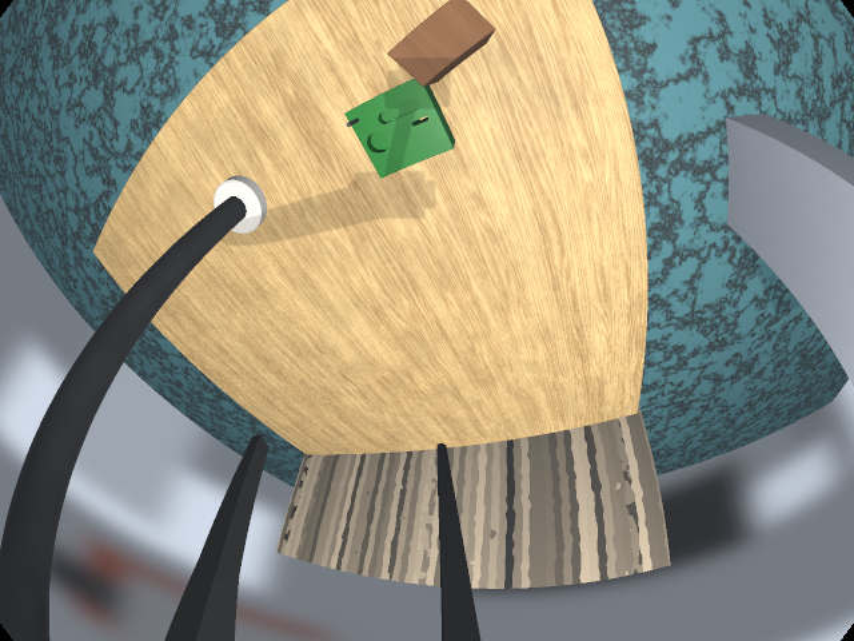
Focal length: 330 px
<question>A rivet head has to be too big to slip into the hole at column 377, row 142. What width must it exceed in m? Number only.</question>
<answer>0.024</answer>
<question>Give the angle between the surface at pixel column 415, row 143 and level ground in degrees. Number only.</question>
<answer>0</answer>
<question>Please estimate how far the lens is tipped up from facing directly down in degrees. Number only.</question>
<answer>44</answer>
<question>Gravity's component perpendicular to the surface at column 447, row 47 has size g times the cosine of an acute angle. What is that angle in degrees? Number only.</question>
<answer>0</answer>
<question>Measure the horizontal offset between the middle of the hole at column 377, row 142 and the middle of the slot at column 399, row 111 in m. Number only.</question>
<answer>0.042</answer>
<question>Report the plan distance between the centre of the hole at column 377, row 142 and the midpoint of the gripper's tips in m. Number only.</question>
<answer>0.066</answer>
